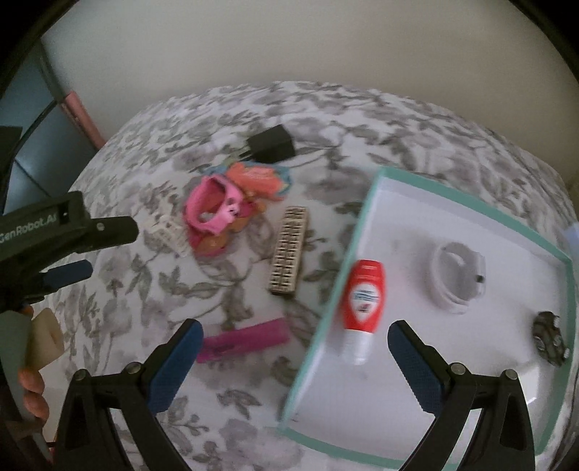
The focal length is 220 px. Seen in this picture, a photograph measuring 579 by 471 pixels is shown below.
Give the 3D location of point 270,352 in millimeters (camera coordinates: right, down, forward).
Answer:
(-18, 76, 163)

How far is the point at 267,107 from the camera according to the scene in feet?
1.083

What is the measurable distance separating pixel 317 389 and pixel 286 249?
114 mm

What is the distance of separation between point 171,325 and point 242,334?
0.080 metres

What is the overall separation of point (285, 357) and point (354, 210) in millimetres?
146

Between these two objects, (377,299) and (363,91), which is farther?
(363,91)

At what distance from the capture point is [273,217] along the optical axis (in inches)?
8.58

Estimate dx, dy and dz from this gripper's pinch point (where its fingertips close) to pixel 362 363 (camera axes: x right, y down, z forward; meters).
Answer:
(0.046, 0.038, 0.005)

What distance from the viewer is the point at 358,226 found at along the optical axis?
164 millimetres

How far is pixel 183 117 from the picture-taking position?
1.274 ft

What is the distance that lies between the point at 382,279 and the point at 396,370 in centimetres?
7.2

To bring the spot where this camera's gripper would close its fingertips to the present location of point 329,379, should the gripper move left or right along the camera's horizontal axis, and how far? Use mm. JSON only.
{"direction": "right", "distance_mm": 26}

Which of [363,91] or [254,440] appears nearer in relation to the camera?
[254,440]

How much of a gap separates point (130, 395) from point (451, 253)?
238 mm

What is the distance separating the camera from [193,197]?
0.186 meters

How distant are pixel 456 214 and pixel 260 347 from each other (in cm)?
22.6

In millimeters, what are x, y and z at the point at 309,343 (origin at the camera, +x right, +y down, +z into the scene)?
(13, 68, 162)

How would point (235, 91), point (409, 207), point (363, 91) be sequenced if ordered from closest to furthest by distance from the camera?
1. point (409, 207)
2. point (363, 91)
3. point (235, 91)

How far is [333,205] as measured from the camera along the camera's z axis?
214mm

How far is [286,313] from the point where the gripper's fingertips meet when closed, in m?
0.048

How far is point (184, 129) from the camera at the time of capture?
35.3 centimetres

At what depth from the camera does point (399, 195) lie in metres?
0.203

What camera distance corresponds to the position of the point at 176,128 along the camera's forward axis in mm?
366

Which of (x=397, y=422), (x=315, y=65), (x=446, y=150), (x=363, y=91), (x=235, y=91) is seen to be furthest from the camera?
(x=235, y=91)

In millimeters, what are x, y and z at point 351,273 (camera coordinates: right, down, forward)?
(44, 13, 162)

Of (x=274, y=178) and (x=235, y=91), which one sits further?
(x=235, y=91)

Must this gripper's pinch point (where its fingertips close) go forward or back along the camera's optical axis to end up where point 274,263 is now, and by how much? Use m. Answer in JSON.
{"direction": "forward", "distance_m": 0.050}
